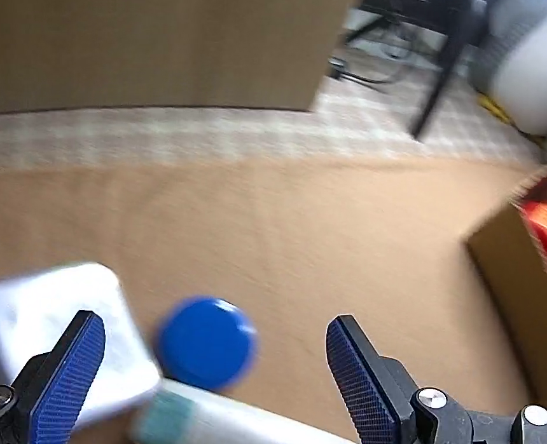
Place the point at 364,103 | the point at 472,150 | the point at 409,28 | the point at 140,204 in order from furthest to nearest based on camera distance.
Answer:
the point at 409,28
the point at 472,150
the point at 364,103
the point at 140,204

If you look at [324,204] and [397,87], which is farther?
[397,87]

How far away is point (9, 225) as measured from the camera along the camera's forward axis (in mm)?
189

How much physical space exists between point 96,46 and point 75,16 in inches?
1.01

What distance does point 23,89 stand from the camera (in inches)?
8.43

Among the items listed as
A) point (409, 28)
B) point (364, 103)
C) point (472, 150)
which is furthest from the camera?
point (409, 28)

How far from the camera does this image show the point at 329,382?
0.21 meters

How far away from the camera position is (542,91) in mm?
407

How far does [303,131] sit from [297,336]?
0.535 ft

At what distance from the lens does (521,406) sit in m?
0.26

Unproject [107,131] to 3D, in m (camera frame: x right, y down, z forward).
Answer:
(-0.112, -0.062, 0.245)

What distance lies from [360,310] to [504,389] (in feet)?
0.51

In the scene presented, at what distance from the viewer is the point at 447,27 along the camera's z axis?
33.6cm

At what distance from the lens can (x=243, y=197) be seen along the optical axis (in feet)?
0.84

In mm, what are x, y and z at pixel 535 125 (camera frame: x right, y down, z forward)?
(376, -130, 454)

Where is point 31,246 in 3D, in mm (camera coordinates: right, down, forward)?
(-135, 15, 190)

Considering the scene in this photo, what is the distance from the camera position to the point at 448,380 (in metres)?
0.24

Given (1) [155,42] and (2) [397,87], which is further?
(2) [397,87]

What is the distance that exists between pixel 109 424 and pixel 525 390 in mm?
321

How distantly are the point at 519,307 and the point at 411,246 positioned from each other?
0.11 m

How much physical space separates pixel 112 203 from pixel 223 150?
0.09m

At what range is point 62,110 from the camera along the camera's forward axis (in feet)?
0.79

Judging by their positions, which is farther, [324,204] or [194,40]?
[324,204]
